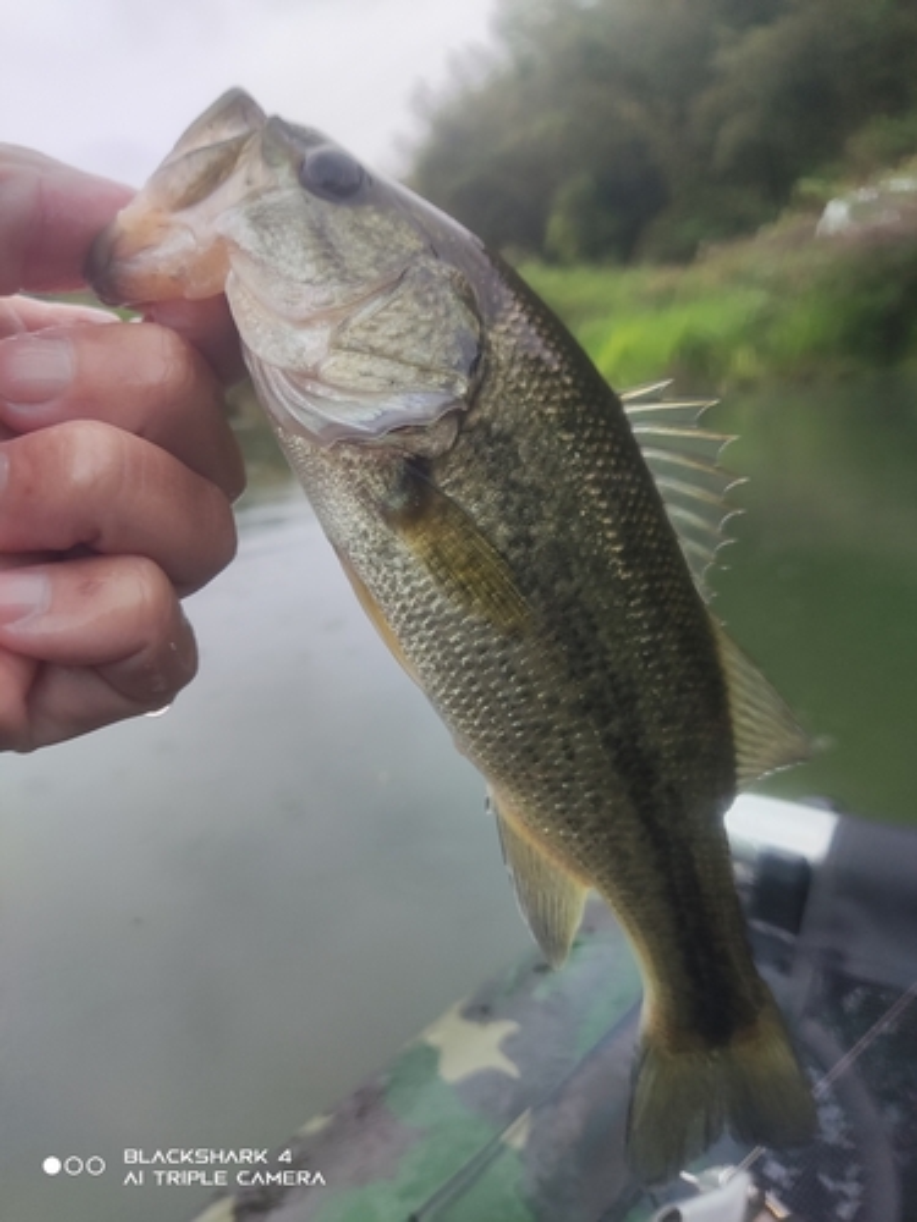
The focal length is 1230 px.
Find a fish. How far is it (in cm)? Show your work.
Location: (507, 575)
Opposite edges: (235, 91), (808, 1132)
Apparent size = sqrt((808 - 235)^2 + (1132 - 91)^2) = 1188 px
Actual size: about 19.5 cm
Depth = focal length * actual size / apparent size = 1230 * 19.5 / 1188 = 20.2 cm
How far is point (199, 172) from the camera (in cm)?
18.6
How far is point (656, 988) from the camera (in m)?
0.23
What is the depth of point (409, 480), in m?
0.20
